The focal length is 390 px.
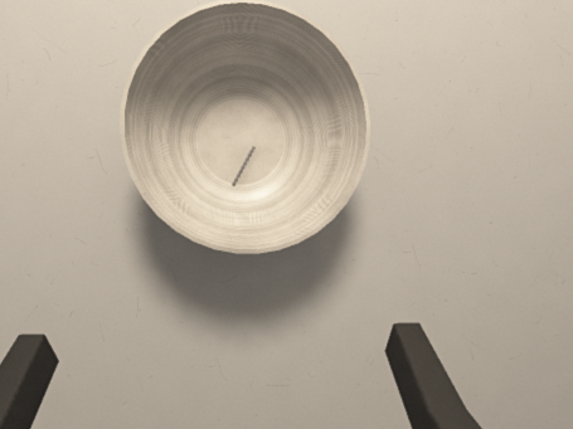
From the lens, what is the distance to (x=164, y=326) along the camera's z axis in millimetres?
323

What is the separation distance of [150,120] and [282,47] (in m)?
0.117

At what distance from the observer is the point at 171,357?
0.325m

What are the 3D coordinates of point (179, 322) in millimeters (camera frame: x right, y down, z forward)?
(-93, 94, 326)

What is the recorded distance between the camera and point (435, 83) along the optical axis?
37.4 cm

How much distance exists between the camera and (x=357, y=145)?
0.304 m

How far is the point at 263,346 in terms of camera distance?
343mm

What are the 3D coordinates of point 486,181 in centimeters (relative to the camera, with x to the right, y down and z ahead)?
(18.4, -3.0, 38.7)

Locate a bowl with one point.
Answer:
(236, 106)

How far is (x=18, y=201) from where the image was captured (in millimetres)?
296

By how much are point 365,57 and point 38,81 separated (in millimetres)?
276

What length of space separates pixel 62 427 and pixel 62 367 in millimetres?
51

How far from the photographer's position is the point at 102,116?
0.309 meters

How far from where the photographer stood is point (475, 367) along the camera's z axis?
1.278ft

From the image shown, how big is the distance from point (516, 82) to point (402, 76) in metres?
0.113
